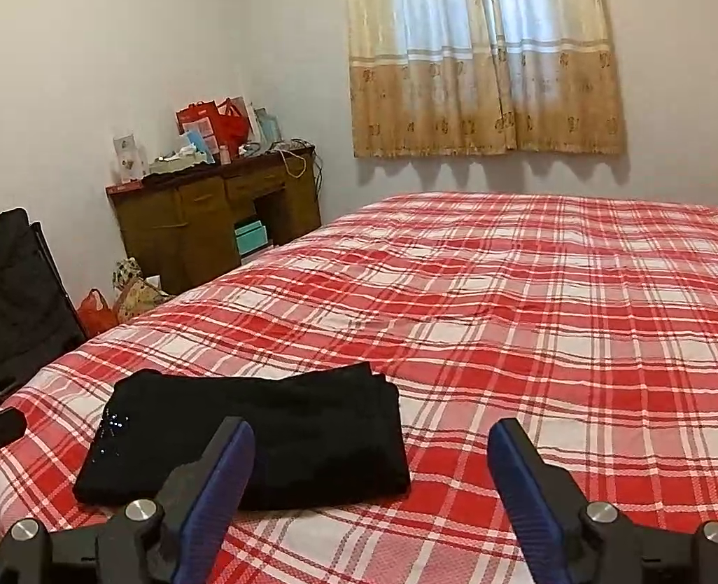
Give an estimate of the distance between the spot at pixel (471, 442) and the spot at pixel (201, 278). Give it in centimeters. 178.8 cm
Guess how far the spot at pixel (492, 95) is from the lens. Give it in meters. 1.961 m
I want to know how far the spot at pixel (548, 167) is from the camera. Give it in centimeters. 204.4 cm
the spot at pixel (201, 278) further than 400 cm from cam No
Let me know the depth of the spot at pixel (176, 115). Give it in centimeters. 227.0 cm
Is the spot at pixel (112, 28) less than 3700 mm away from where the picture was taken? Yes
